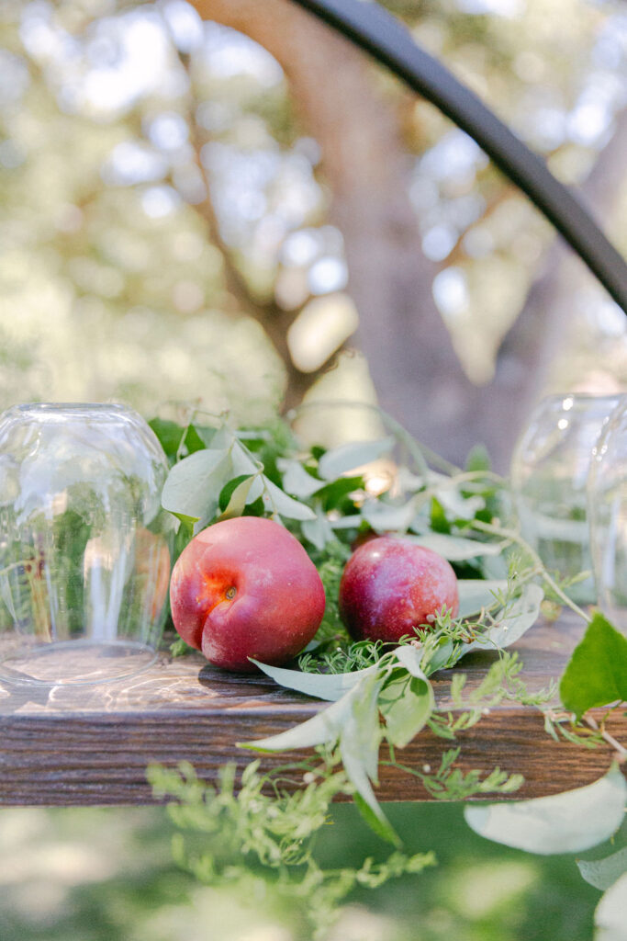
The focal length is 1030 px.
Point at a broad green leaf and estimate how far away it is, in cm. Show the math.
Location: (363, 752)
Edge pixels: (362, 680), (381, 834)
Size in pixels = √((381 - 362)² + (834 - 680)²) = 155 px
Real size ≈ 5.7 cm
Distance = focal length × real size / size in pixels = 1030 × 5.7 / 155 = 37.9 cm
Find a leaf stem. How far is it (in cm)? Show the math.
Location: (535, 559)
Edge pixels: (471, 519), (591, 618)
Size in pixels = √((591 - 471)² + (618 - 519)²) = 156 px
Real size ≈ 8.3 cm
Distance = focal length × real size / size in pixels = 1030 × 8.3 / 156 = 54.8 cm
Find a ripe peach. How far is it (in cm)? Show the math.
Location: (245, 594)
Edge pixels: (182, 554), (313, 635)
Size in pixels = √((313 - 182)² + (635 - 554)²) = 154 px
Real size ≈ 7.0 cm
Distance = focal length × real size / size in pixels = 1030 × 7.0 / 154 = 46.8 cm
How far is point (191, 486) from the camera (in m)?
0.50
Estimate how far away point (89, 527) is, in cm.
51.7
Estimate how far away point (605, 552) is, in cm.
53.6
